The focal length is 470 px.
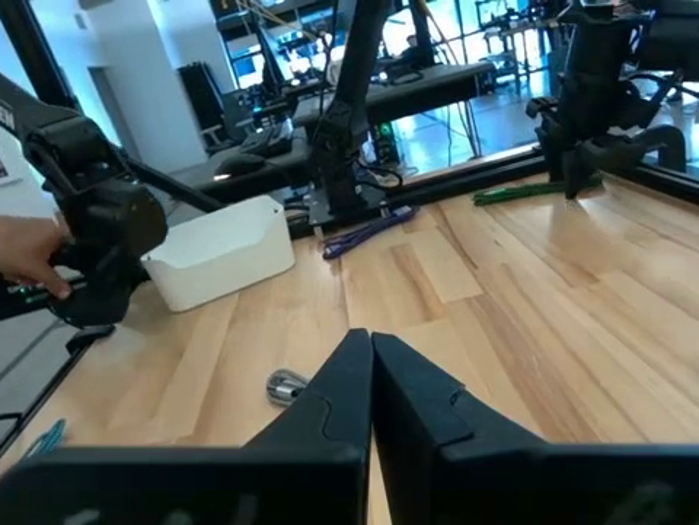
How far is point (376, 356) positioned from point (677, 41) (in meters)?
0.553

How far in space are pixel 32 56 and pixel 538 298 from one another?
71.3 cm

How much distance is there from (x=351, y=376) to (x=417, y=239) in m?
0.559

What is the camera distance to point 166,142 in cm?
517.6

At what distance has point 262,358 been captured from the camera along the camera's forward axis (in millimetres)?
459

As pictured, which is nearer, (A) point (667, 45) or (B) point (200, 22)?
(A) point (667, 45)

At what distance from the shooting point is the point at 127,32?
15.620ft

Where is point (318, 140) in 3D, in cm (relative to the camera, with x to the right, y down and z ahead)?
(-4.8, -18.1, 70.1)

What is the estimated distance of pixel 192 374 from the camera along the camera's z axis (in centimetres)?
46.5

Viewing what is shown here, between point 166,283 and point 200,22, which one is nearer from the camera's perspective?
point 166,283

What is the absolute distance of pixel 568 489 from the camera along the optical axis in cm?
3.7

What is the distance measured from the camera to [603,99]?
21.24 inches

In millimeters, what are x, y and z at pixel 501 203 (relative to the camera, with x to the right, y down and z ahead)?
(211, -82, 667)

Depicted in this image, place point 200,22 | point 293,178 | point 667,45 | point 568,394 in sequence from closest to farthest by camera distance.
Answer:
point 568,394 < point 667,45 < point 293,178 < point 200,22

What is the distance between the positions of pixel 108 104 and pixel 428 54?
4636mm

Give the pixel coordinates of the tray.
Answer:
(223,250)

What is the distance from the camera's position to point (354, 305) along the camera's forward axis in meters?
0.511

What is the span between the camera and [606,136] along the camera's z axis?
56.2 cm
